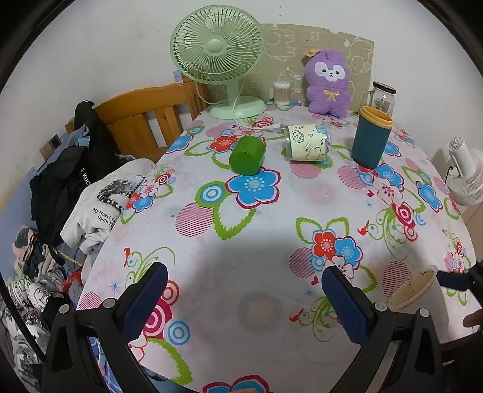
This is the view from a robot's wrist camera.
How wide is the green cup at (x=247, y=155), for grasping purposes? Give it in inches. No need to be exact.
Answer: The green cup at (x=247, y=155): about 2 in.
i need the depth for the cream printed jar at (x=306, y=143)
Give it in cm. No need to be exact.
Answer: 27 cm from the camera.
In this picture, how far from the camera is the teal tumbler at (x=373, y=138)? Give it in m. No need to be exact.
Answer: Maybe 0.25 m.
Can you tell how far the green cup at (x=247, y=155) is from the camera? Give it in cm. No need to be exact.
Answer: I'd estimate 27 cm.
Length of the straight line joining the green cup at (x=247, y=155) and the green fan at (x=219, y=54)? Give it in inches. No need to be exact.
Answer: Just about 10 in.
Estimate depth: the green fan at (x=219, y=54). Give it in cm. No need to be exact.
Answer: It's about 29 cm away.
